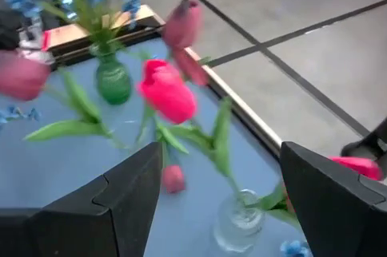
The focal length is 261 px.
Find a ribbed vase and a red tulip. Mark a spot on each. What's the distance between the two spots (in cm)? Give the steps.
Ribbed vase: at (238, 221), depth ≈ 31.7 cm
Red tulip: at (166, 93), depth ≈ 15.8 cm
Offset across the image ≈ 16.0 cm
Depth offset = 31.7 - 15.8 = 15.9 cm
Total distance = √(offset across the image² + depth offset²) = √(16.0² + 15.9²) = 22.6 cm
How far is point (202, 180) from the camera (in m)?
0.46
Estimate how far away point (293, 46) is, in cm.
219.1
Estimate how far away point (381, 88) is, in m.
1.88
